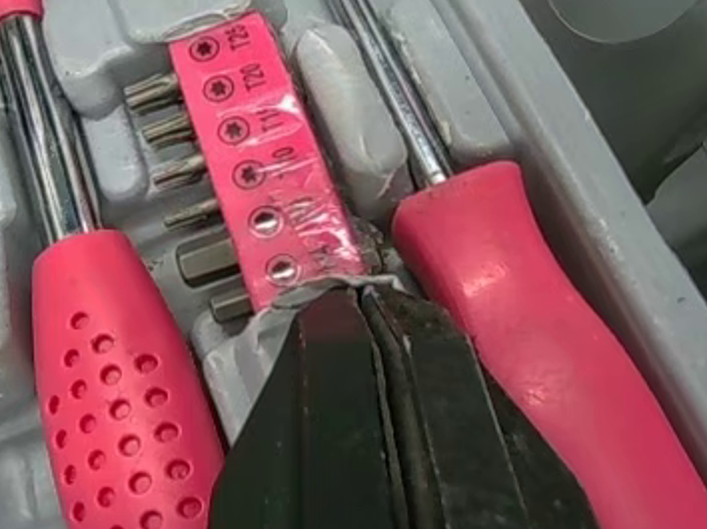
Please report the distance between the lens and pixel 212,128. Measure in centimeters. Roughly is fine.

Looks like 10 cm.

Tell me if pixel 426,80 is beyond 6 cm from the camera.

Yes

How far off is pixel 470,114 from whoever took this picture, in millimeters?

That's 106 mm.

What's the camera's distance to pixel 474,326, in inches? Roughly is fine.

Pixel 474,326 sits about 4 in away.

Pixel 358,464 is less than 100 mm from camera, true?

Yes

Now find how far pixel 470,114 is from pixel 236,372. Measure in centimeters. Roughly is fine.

The distance is about 5 cm.

